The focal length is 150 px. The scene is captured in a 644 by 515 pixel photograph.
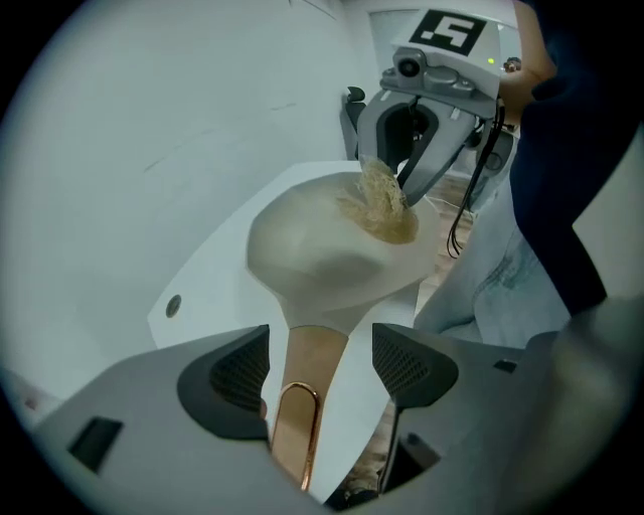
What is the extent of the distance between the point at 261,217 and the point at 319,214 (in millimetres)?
135

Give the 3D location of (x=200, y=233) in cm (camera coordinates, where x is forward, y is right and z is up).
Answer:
(63.5, -61.3, 11.4)

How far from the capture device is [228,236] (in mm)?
456

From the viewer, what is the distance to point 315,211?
0.356 m

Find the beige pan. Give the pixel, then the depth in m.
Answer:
(316, 255), 0.306 m

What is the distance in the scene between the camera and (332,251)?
0.303 metres

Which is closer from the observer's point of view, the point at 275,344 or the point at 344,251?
the point at 275,344

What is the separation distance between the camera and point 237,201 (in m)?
0.782

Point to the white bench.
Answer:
(200,301)

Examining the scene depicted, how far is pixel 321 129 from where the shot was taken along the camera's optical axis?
4.100ft

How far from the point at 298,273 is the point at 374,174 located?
0.767 ft

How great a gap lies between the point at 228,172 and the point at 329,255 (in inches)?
31.22

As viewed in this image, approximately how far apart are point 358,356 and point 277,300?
176mm

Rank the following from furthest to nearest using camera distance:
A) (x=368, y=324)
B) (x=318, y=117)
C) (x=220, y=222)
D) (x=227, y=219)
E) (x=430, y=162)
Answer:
1. (x=318, y=117)
2. (x=220, y=222)
3. (x=227, y=219)
4. (x=368, y=324)
5. (x=430, y=162)

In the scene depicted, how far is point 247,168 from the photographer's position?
77.0 cm

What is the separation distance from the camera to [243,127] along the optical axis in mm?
649

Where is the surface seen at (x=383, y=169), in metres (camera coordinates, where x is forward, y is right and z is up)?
(0.081, 0.036, 0.053)

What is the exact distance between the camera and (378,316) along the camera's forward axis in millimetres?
219

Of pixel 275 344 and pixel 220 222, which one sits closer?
pixel 275 344
